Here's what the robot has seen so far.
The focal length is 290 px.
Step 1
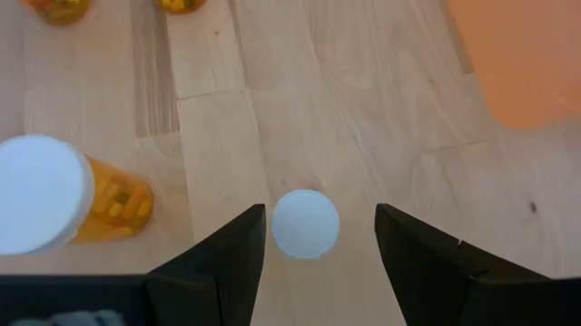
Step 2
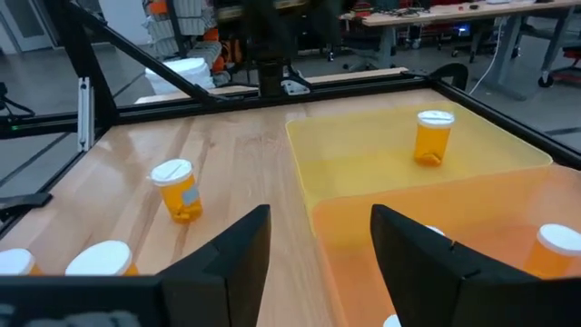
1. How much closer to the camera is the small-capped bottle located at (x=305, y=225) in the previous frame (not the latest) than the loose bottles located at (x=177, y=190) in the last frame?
21.5 cm
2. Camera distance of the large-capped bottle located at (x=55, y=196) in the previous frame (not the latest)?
10.8 cm
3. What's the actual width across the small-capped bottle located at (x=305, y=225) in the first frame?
2.5 cm
